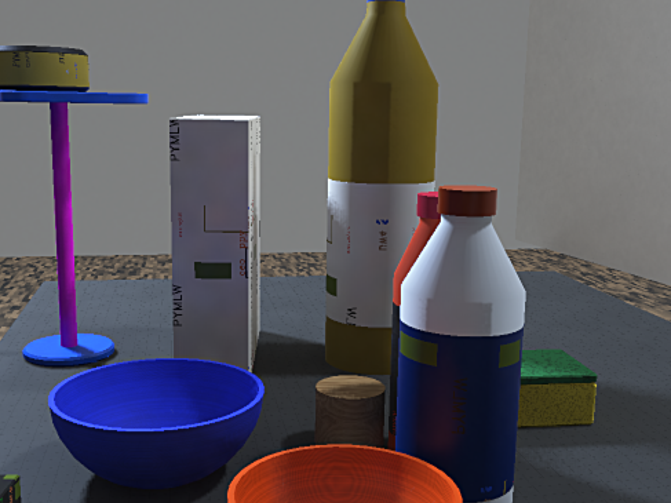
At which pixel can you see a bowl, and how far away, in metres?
(156, 405), 0.526 metres

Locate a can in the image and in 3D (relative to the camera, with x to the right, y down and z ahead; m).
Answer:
(33, 69), at (-0.234, -0.141, 0.630)

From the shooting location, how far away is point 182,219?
59.8 cm

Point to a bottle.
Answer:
[375, 177]

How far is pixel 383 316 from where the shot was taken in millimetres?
653

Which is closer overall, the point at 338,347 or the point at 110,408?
the point at 110,408

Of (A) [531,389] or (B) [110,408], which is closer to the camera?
(B) [110,408]

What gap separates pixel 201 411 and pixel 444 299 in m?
0.201

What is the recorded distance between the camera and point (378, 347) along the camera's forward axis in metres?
0.657

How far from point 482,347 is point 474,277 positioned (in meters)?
0.035

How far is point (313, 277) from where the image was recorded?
1.033 metres

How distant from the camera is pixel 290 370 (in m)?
0.669

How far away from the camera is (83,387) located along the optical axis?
49.9cm

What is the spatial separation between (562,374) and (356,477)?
0.200 metres

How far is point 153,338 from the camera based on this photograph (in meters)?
0.752

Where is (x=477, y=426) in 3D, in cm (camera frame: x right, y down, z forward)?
(7.2, 8.8, 41.1)

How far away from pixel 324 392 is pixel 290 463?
9.7 centimetres

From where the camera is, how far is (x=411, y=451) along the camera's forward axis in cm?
42.6

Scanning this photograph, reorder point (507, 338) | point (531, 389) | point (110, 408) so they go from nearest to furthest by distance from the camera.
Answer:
point (507, 338)
point (110, 408)
point (531, 389)

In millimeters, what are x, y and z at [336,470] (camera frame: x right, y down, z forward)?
(1, 114, 424)
